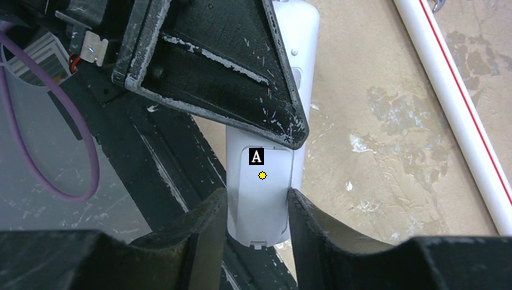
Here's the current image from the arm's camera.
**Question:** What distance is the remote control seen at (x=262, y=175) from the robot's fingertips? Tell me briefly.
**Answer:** 0.014 meters away.

